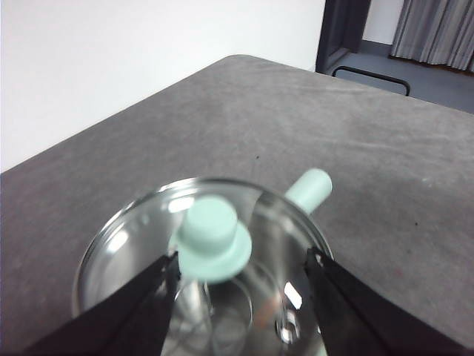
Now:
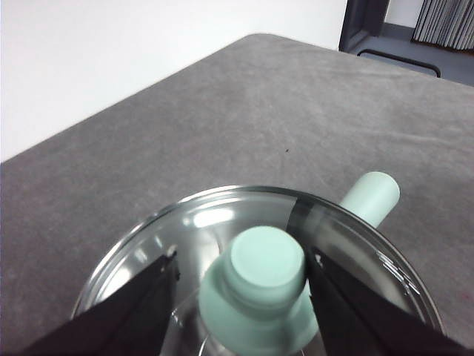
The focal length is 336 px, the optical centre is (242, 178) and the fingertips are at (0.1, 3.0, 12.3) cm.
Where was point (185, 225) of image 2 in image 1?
[161, 211]
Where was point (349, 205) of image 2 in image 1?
[291, 194]
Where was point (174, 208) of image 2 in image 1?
[152, 197]
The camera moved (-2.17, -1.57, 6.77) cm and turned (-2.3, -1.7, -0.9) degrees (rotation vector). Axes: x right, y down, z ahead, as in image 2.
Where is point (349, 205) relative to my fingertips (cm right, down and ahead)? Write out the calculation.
In image 1: (291, 194)
Lens distortion: small
Corrected for the turn = (291, 194) rotated by (2.3, 1.7, 0.9) degrees = (301, 181)
Parallax in x = 301 − 349 = -48 px
Pixels from centre = 301 − 242 = 59 px
Depth = (focal length × move right − pixels from centre × move ahead) ÷ parallax = (336 × (-2.17) − 59 × 6.77) ÷ (-48) = (-729.12 − 399.43) ÷ (-48) = -1128.55 ÷ (-48) = 23.5 cm
Right of the camera = (x − centre x) × depth ÷ focal length = (349 − 242) × 23.5 ÷ 336 = 7.5 cm
Down from the camera = (y − centre y) × depth ÷ focal length = (205 − 178) × 23.5 ÷ 336 = 1.9 cm
Offset = (right, down, depth) − fingertips = (7.5, 1.9, 23.5) − (0.1, 3.0, 12.3) = (7.4, -1.1, 11.2) cm
Would the fingertips close on that exact spot? no
